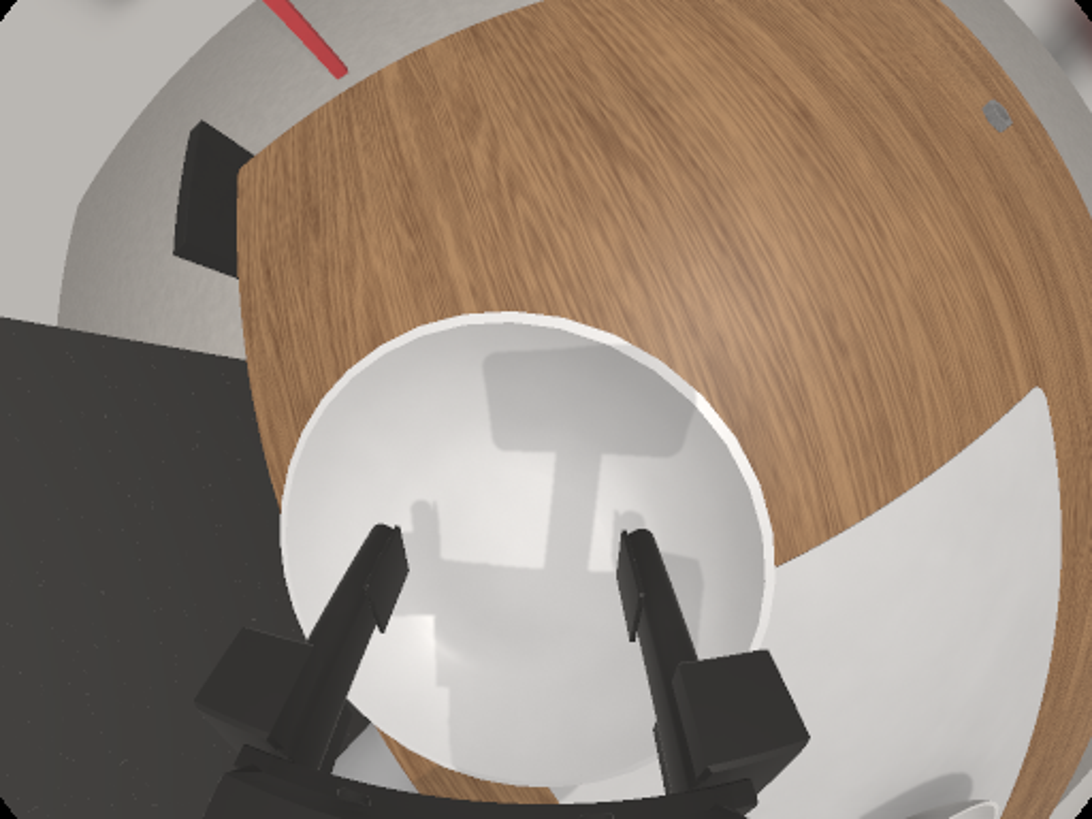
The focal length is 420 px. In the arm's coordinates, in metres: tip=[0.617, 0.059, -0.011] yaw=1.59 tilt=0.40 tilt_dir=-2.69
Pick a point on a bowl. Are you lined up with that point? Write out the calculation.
Bowl: pixel (523, 538)
Spot straight below the gripper: (529, 531)
Offset right in the image ≈ -0.002 m
Offset up in the image ≈ -0.003 m
Image right, in the arm's axes = (cos(yaw), sin(yaw)) = (cos(1.59), sin(1.59)) = (-0.019, 1.000)
Image up, in the arm's axes = (-sin(yaw), cos(yaw)) = (-1.000, -0.019)
Move = offset right × image right + offset up × image up = -0.002 × (-0.019, 1.000) + (-0.003) × (-1.000, -0.019) = (0.003, -0.002) m
Goal = tip + move = (0.617, 0.059) + (0.003, -0.002) = (0.620, 0.057) m
Length of the move = √(0.003² + (-0.002)²) = 0.004 m
Lined up (within 0.02 m)? 0.004 < 0.02, so yes
